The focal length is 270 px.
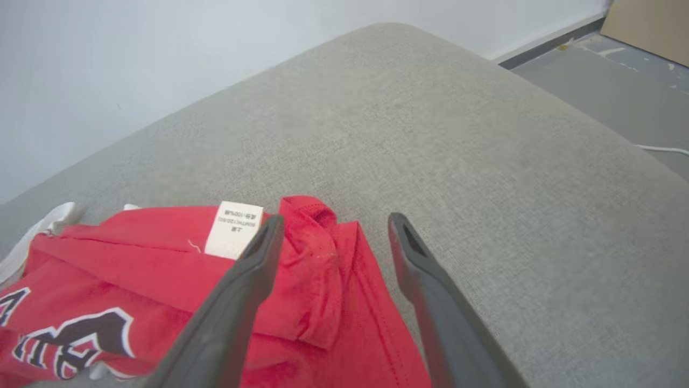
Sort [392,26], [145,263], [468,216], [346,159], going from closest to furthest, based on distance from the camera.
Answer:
[145,263], [468,216], [346,159], [392,26]

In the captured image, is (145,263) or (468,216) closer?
(145,263)

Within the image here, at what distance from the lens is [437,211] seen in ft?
0.625

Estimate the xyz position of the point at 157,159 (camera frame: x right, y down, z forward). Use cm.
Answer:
(-21.7, -6.3, 29.4)

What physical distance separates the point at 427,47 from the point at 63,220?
461 mm

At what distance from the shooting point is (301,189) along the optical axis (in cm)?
22.2

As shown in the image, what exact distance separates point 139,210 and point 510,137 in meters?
0.297

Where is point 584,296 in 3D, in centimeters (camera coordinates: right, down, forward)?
(14.1, 4.9, 15.1)

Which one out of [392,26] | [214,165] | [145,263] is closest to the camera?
[145,263]

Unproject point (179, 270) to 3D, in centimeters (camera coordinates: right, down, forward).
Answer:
(-9.1, 3.0, 14.1)

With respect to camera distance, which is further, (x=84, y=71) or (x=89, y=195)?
(x=84, y=71)

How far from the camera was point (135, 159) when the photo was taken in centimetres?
30.6

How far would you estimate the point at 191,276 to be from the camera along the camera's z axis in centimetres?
13.8

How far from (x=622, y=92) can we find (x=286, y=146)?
90.0cm

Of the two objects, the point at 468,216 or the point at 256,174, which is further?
the point at 256,174

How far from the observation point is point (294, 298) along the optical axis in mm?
130

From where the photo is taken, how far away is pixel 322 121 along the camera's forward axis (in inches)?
10.58

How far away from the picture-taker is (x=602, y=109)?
2.050 ft

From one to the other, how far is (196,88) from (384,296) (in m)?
0.566

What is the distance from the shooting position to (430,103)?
256 mm

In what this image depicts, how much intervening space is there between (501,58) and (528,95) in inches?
25.87

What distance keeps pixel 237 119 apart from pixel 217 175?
0.302ft

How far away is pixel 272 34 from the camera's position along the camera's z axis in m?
0.498
